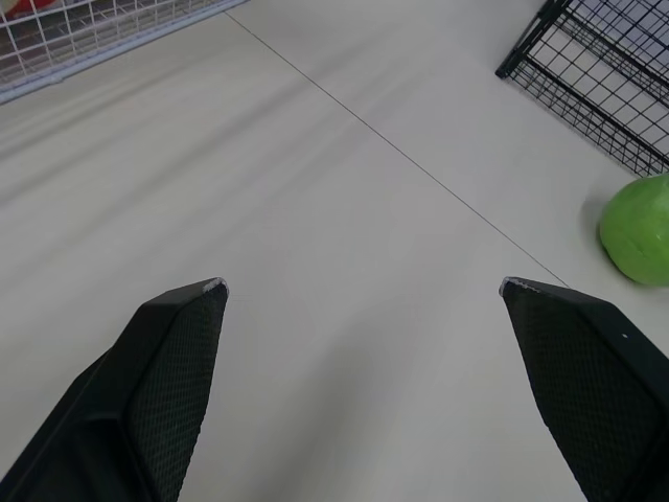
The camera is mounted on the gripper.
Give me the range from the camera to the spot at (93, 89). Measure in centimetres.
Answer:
The depth is 20.8cm.
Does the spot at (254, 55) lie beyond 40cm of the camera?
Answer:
no
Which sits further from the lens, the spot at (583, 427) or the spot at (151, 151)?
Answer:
The spot at (151, 151), I'd say.
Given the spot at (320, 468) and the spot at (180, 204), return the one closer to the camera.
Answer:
the spot at (320, 468)
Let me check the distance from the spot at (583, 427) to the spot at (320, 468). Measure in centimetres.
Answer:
Straight line: 10.9cm.
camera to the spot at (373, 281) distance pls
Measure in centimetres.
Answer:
I'd estimate 20.3cm.
